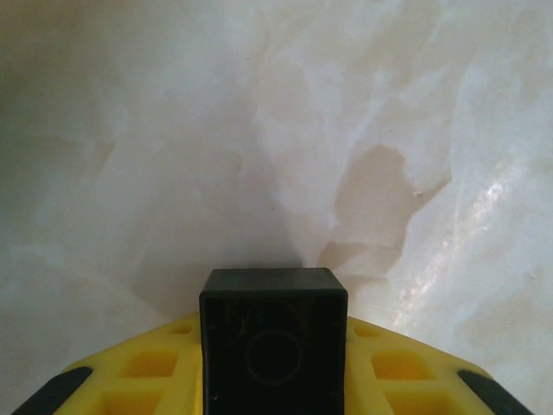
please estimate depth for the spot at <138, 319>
9.5 cm
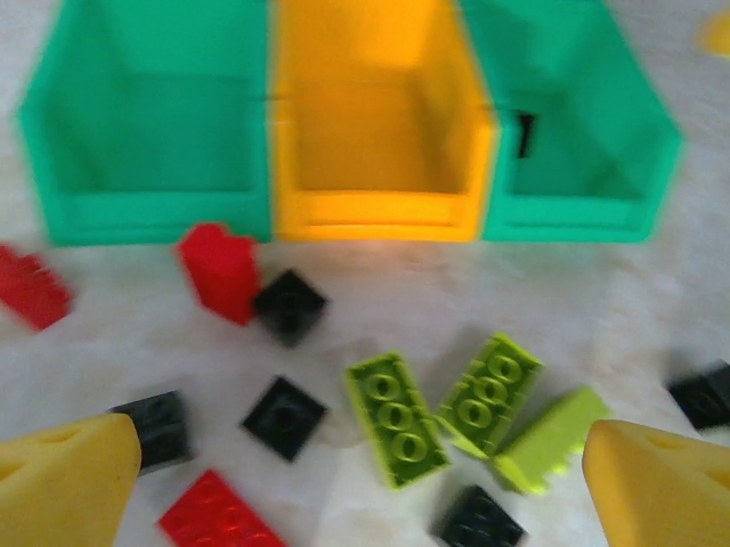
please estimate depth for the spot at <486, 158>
25.3 cm
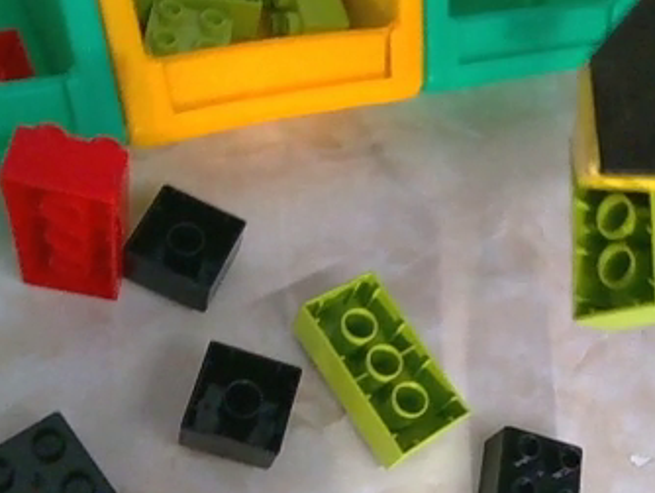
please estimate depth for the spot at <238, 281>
29.6 cm
